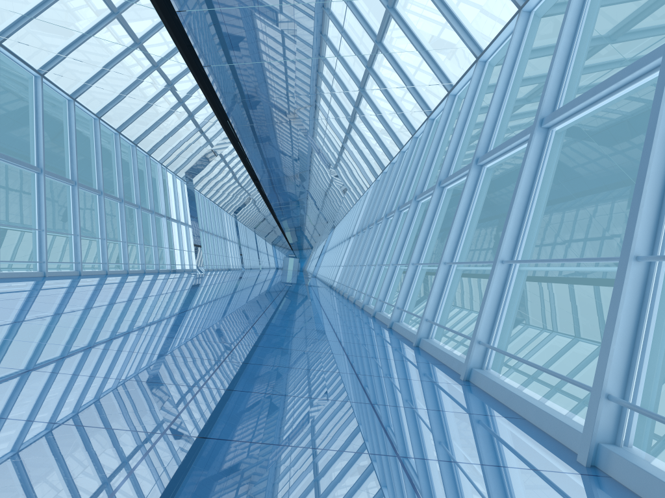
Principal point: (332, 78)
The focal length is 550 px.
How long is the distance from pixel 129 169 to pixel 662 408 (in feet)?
116

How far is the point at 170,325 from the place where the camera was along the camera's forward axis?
5869mm

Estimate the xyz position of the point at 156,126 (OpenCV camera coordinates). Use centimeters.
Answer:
(-488, 134, 1521)

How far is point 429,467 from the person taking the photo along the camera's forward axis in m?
2.26

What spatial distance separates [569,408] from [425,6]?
29.7 meters

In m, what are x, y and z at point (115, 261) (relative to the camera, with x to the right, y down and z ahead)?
(-12.06, 10.25, 30.62)

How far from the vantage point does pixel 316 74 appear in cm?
960

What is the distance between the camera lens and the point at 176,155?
2003cm

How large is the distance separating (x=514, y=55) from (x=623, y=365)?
529cm

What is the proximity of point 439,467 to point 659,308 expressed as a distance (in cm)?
3948

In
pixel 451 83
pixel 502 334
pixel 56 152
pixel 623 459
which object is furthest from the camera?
pixel 56 152

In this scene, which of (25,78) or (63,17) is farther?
(25,78)

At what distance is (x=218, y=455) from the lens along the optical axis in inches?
84.6

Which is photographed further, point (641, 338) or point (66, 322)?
point (66, 322)

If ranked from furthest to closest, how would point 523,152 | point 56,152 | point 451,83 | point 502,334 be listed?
1. point 56,152
2. point 523,152
3. point 502,334
4. point 451,83

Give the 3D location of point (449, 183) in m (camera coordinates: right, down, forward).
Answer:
(1.81, 1.65, 8.55)

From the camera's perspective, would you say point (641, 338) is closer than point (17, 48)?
Yes

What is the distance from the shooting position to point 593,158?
3560cm

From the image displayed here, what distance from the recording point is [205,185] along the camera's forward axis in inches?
1117

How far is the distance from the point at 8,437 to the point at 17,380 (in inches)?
39.1

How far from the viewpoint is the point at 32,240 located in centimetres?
2972

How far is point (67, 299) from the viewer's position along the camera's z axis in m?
7.45

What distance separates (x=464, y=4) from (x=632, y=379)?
5421 millimetres
